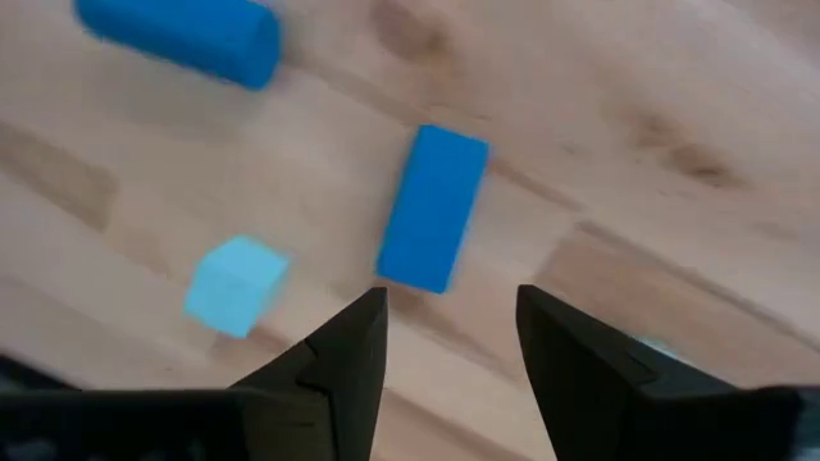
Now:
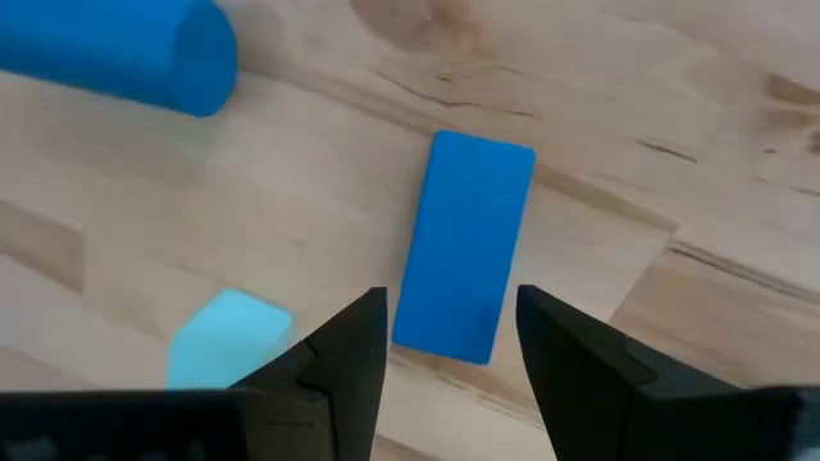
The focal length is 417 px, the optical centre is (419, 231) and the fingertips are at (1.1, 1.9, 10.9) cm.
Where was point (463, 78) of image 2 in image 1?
[443, 87]
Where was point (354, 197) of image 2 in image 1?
[350, 168]
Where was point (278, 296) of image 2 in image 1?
[280, 244]
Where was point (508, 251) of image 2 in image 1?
[463, 218]
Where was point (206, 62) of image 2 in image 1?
[262, 52]
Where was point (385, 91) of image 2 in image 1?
[384, 89]
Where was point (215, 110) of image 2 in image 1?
[261, 88]
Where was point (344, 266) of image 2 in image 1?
[336, 222]
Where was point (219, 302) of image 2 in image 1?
[230, 248]
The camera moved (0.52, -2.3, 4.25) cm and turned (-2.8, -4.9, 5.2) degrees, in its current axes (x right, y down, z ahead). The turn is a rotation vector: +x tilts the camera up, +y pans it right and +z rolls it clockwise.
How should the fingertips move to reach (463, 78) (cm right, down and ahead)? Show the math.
Match in image 1: (443, 87)
Lens distortion: small
Without the rotation = (443, 87) rotated by (2.8, 4.9, -5.2) degrees = (465, 59)
Shift in y = 59 - 78 = -19 px
Pixels from centre = 59 - 231 = -172 px
Depth = (focal length * move down - pixels from centre * move ahead) / shift = (417 * (-2.3) - (-172) * 4.25) / (-19) = (-959.1 - (-731)) / (-19) = -228.1 / (-19) = 12.0 cm
Right of the camera = (x - centre x) * depth / focal length = (463 - 419) * 12.0 / 417 = 1.3 cm
Down from the camera = (y - centre y) * depth / focal length = (78 - 231) * 12.0 / 417 = -4.4 cm
Offset = (right, down, depth) - fingertips = (1.3, -4.4, 12.0) - (1.1, 1.9, 10.9) = (0.2, -6.3, 1.1) cm
Between the fingers? no
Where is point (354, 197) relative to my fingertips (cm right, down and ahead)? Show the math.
Match in image 1: (350, 168)
Lens distortion: small
Without the rotation = (350, 168) rotated by (2.8, 4.9, -5.2) degrees = (379, 153)
Shift in y = 153 - 197 = -44 px
Pixels from centre = 153 - 231 = -78 px
Depth = (focal length * move down - pixels from centre * move ahead) / shift = (417 * (-2.3) - (-78) * 4.25) / (-44) = (-959.1 - (-331.5)) / (-44) = -627.6 / (-44) = 14.3 cm
Right of the camera = (x - centre x) * depth / focal length = (354 - 419) * 14.3 / 417 = -2.2 cm
Down from the camera = (y - centre y) * depth / focal length = (197 - 231) * 14.3 / 417 = -1.2 cm
Offset = (right, down, depth) - fingertips = (-2.2, -1.2, 14.3) - (1.1, 1.9, 10.9) = (-3.3, -3.1, 3.4) cm
Between the fingers? no
